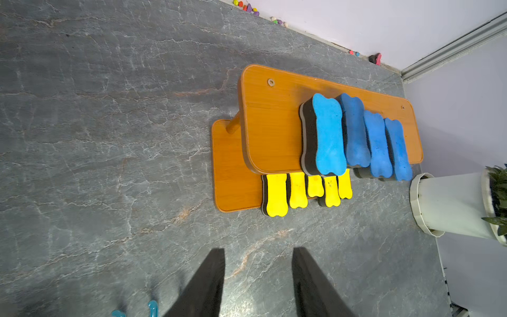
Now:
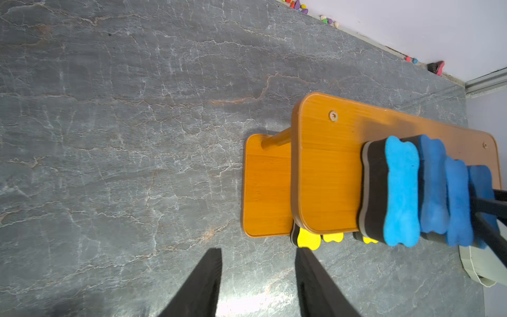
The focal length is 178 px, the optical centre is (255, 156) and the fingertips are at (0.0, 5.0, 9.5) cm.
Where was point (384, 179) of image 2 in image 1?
[313, 124]
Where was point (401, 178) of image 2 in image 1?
[327, 124]
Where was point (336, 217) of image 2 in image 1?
[282, 160]
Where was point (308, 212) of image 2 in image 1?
[257, 156]
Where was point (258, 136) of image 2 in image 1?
[222, 121]
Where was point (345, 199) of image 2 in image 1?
[288, 147]
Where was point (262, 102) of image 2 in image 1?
[224, 92]
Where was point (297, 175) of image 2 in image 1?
[244, 128]
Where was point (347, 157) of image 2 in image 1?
[286, 114]
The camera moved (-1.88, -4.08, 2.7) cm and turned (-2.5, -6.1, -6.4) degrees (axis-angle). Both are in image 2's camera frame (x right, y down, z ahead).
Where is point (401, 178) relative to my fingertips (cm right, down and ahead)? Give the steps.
Match in image 1: (327, 124)
Lens distortion: small
With the camera's turn undone = (327, 124) rotated by (2.5, 6.1, 6.4) degrees = (355, 124)
Shift in y = 124 − 178 = -54 px
Pixels from centre = 124 − 156 = -32 px
Depth = (focal length × move down − pixels from centre × move ahead) / shift = (178 × (-4.08) − (-32) × 2.7) / (-54) = (-726.24 − (-86.4)) / (-54) = -639.84 / (-54) = 11.8 cm
Right of the camera = (x − centre x) × depth / focal length = (401 − 255) × 11.8 / 178 = 9.7 cm
Down from the camera = (y − centre y) × depth / focal length = (178 − 156) × 11.8 / 178 = 1.5 cm
Offset = (right, down, depth) − fingertips = (9.7, 1.5, 11.8) − (0.0, 5.0, 9.5) = (9.7, -3.5, 2.3) cm
Between the fingers? no
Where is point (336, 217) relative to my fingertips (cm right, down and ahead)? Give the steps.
Match in image 1: (282, 160)
Lens distortion: small
With the camera's turn undone = (282, 160) rotated by (2.5, 6.1, 6.4) degrees = (302, 156)
Shift in y = 156 − 217 = -61 px
Pixels from centre = 156 − 156 = 0 px
Depth = (focal length × move down − pixels from centre × move ahead) / shift = (178 × (-4.08) − 0 × 2.7) / (-61) = (-726.24 − 0) / (-61) = -726.24 / (-61) = 11.9 cm
Right of the camera ≈ 5.5 cm
Down from the camera ≈ 3.8 cm
Offset = (right, down, depth) − fingertips = (5.5, 3.8, 11.9) − (0.0, 5.0, 9.5) = (5.5, -1.2, 2.4) cm
Between the fingers? no
